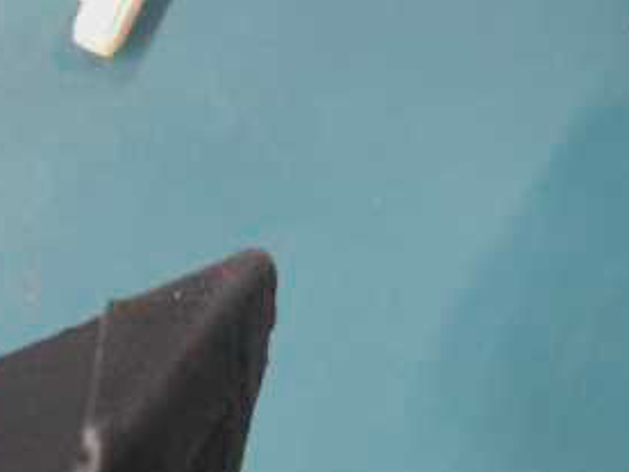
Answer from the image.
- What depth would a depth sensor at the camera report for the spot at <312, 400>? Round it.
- Roughly 21 centimeters.
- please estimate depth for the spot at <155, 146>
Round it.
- Roughly 22 centimeters.
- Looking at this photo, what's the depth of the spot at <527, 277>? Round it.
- Roughly 22 centimeters.
